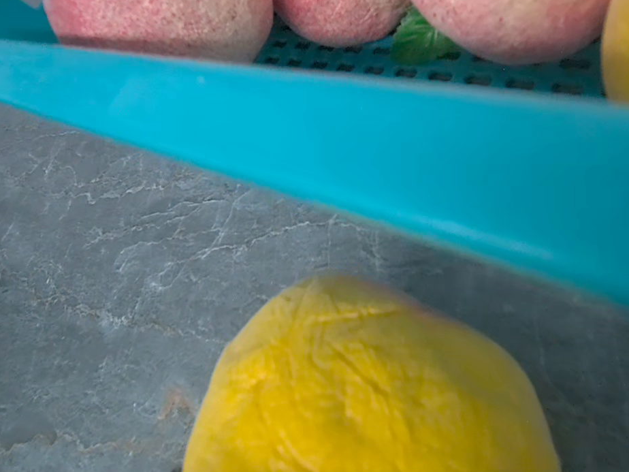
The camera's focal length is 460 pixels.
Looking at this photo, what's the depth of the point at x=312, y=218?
Close to 18.0 cm.
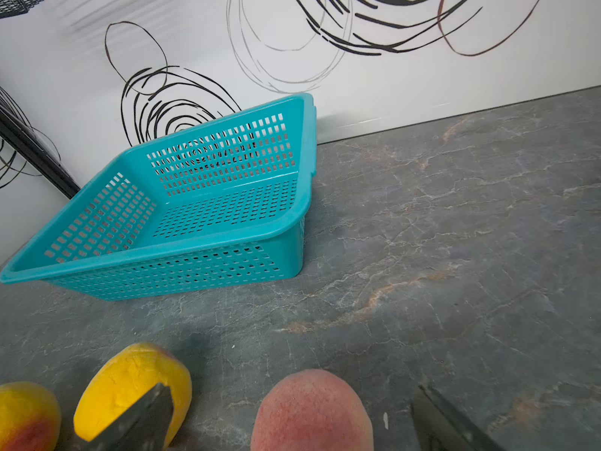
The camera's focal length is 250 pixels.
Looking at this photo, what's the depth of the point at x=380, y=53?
Close to 40.3 cm.
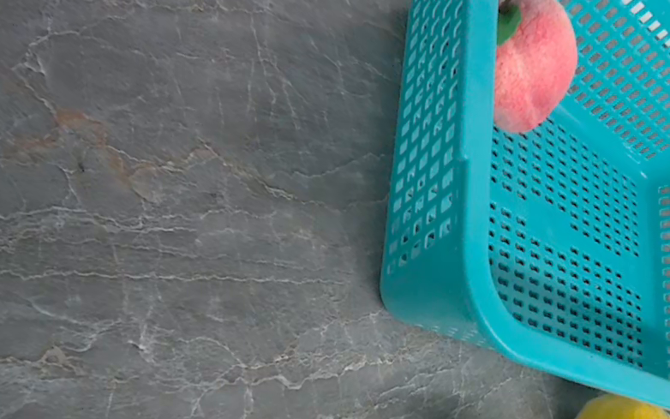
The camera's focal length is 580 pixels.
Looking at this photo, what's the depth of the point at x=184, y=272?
Close to 25.0 cm.
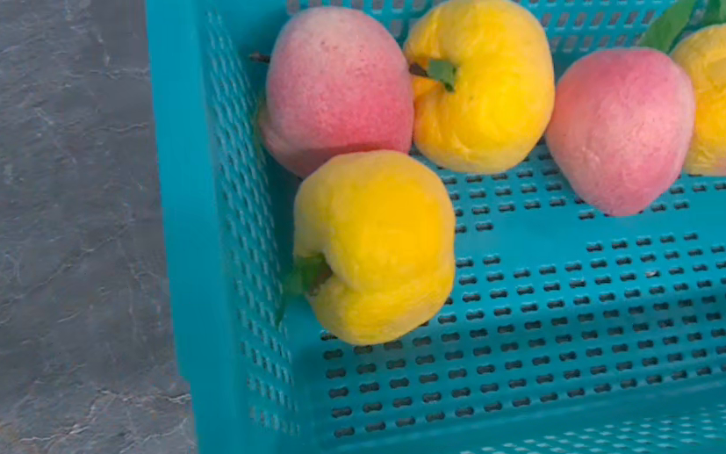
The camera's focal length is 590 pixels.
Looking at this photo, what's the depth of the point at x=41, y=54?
Close to 33.5 cm.
